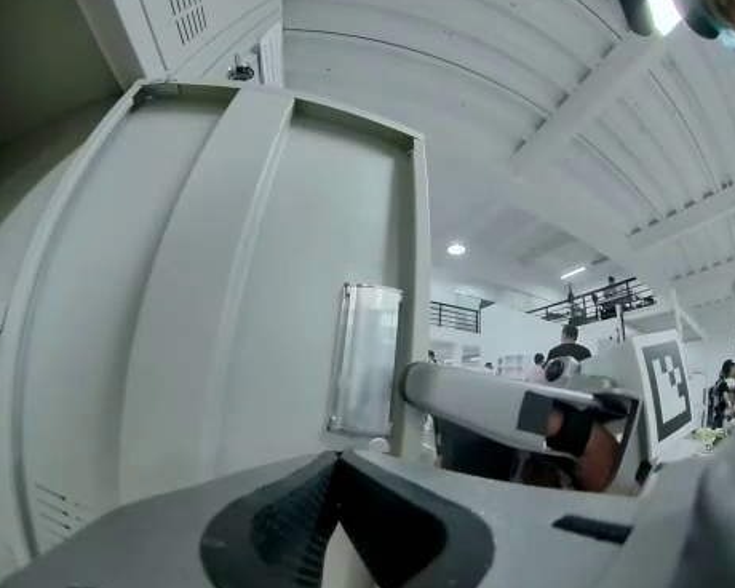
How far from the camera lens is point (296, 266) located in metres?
0.15

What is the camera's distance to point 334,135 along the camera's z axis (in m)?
0.20

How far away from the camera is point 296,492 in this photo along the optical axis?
0.198 feet

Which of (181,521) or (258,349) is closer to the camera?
(181,521)

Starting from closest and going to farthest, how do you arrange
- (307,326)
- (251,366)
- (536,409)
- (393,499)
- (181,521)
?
1. (181,521)
2. (393,499)
3. (536,409)
4. (251,366)
5. (307,326)

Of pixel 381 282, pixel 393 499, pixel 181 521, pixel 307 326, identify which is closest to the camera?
pixel 181 521

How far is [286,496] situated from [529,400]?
0.11 meters

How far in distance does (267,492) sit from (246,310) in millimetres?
100

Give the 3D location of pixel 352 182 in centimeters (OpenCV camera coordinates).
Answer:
(-1.0, -8.8, 18.6)

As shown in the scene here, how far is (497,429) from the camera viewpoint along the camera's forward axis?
0.312 feet

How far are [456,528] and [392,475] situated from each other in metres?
0.03

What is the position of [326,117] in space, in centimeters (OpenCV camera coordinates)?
(-3.0, -15.5, 19.0)

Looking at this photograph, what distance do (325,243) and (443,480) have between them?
14.6cm

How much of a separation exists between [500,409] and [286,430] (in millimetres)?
113

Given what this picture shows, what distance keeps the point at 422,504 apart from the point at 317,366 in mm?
96

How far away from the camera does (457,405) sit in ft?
0.34

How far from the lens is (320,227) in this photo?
0.16 meters

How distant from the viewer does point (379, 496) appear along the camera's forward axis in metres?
0.07

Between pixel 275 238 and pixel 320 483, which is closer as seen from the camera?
pixel 320 483

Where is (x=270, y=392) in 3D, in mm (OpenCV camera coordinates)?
(-54, 55, 122)

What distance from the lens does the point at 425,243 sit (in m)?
0.18

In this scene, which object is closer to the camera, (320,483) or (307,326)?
(320,483)

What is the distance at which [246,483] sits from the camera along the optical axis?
0.06m
